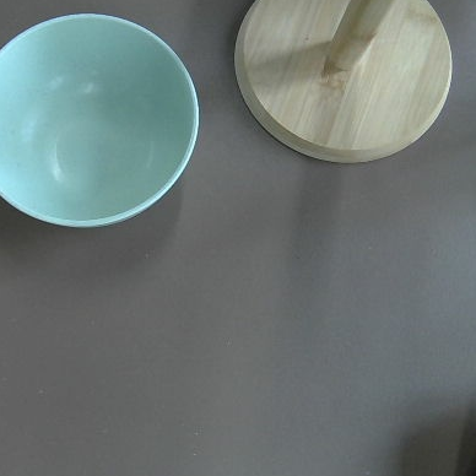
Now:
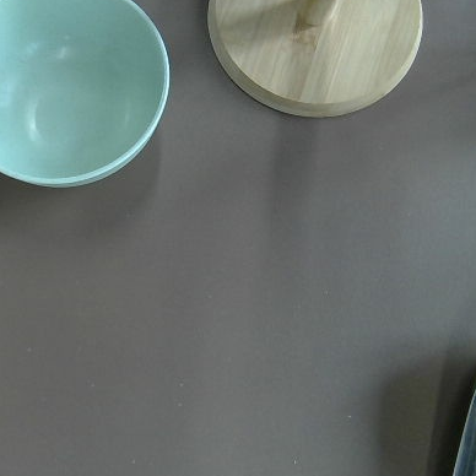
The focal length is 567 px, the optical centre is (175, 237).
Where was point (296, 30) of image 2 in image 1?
[324, 73]
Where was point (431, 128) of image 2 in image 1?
[457, 178]
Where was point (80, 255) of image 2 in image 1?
[97, 295]
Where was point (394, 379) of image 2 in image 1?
[414, 436]
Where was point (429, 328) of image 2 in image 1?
[452, 384]
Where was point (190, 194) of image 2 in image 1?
[212, 236]
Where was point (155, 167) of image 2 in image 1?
[177, 207]
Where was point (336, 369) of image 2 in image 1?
[356, 424]
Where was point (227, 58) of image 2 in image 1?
[253, 98]
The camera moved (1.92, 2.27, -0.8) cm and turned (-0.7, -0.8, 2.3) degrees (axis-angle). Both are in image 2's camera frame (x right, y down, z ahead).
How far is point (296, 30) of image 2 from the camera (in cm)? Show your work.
In image 1: (324, 73)
Lens distortion: small
Without the rotation = (324, 73) rotated by (0.7, 0.8, -2.3) degrees = (326, 59)
Shift in x = 326 - 296 = 30 px
Pixels from centre = 326 - 175 = 151 px
Depth = (focal length * move right - pixels from centre * move ahead) / shift = (567 * 1.92 - 151 * (-0.8)) / 30 = (1088.64 - (-120.8)) / 30 = 1209.44 / 30 = 40.3 cm
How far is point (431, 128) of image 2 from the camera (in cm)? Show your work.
In image 1: (457, 178)
Lens distortion: small
Without the rotation = (457, 178) rotated by (0.7, 0.8, -2.3) degrees = (465, 159)
Shift in x = 465 - 431 = 34 px
Pixels from centre = 465 - 175 = 290 px
Depth = (focal length * move right - pixels from centre * move ahead) / shift = (567 * 1.92 - 290 * (-0.8)) / 34 = (1088.64 - (-232)) / 34 = 1320.64 / 34 = 38.8 cm
